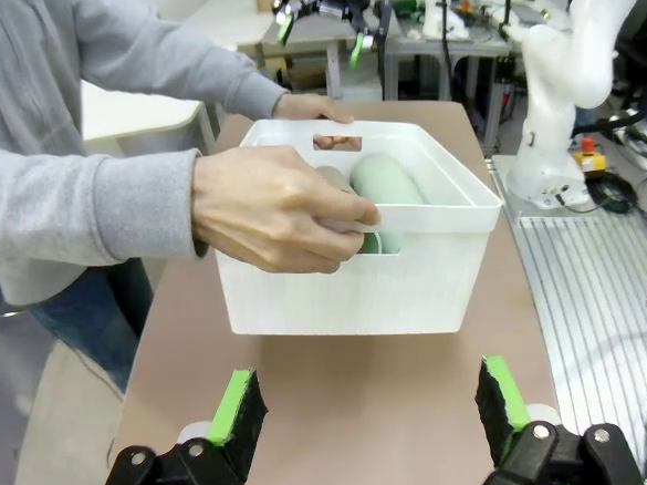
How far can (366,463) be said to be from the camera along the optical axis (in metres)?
0.43

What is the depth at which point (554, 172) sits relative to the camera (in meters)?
0.81

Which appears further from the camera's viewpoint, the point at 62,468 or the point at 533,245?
the point at 62,468

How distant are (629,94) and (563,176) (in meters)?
2.79

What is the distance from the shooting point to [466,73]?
207.6 centimetres

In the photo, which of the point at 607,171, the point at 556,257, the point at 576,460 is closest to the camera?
the point at 576,460

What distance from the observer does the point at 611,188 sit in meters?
0.88

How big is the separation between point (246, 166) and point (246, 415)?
0.18 metres

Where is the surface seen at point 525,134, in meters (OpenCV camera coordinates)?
(0.461, -0.254, 0.817)

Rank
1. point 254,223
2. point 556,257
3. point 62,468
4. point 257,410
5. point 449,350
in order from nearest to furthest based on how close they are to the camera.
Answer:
point 257,410
point 254,223
point 449,350
point 556,257
point 62,468

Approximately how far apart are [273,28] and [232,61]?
4.913 ft

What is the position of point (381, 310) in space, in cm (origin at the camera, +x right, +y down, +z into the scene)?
(5.8, 6.9, 39.8)

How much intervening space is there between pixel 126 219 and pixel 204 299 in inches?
15.06

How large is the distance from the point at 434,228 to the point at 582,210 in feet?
2.46

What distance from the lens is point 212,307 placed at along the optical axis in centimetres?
60.5

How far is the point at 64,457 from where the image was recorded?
1.26 m

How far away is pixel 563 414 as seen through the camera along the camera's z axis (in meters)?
0.54

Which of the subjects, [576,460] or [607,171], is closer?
[576,460]

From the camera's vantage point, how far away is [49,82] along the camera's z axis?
41.7cm

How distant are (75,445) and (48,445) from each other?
0.572ft

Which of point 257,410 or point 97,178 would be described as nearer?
point 257,410

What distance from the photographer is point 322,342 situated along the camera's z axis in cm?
54.8

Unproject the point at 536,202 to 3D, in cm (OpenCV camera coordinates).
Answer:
(51.0, -10.3, 86.4)
